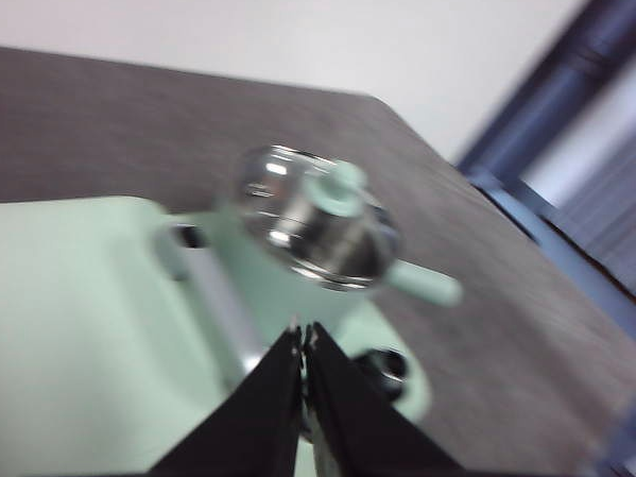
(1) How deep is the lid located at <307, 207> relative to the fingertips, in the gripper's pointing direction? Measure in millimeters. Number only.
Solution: 261
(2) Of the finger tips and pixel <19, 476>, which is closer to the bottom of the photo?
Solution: pixel <19, 476>
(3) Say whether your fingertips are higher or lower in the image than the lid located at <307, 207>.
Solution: lower
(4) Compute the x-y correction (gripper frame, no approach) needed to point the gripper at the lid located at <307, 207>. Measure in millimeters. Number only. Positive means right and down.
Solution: (1, 52)
